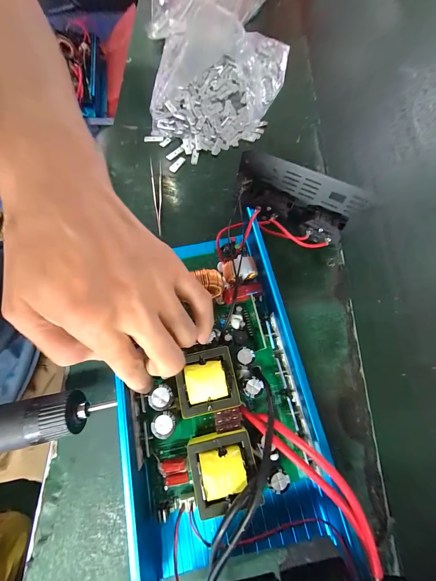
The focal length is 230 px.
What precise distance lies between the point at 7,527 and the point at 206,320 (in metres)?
1.06

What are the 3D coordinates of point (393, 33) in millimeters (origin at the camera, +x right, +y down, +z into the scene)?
(495, -724, 697)

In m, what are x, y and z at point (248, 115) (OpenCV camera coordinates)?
(0.041, -0.233, 0.319)

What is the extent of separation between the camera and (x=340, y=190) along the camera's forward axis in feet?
0.76

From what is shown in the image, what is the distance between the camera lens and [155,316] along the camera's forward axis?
0.442 ft

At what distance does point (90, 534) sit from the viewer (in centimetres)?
17.5

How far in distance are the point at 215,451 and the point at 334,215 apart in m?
0.24

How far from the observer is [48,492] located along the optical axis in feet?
0.60

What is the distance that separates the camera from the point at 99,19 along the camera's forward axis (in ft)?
2.14

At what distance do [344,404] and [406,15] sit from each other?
3.437 ft

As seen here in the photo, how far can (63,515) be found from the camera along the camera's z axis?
0.18 meters

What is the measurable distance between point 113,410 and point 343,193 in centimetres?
29.9

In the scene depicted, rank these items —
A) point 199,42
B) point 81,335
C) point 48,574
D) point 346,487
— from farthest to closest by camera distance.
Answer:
point 199,42
point 48,574
point 346,487
point 81,335

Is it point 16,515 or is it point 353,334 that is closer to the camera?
point 353,334

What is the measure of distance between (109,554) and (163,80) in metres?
0.52

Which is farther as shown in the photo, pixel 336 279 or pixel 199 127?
pixel 199 127

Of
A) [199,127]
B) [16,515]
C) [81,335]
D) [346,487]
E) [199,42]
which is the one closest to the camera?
[81,335]

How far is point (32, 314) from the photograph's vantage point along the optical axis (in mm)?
117

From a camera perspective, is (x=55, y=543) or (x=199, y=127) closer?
(x=55, y=543)

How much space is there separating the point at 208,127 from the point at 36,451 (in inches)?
19.96

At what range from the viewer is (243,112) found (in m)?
0.33

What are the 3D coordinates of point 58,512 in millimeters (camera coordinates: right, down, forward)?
(-129, 180, 178)

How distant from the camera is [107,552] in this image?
0.17 metres
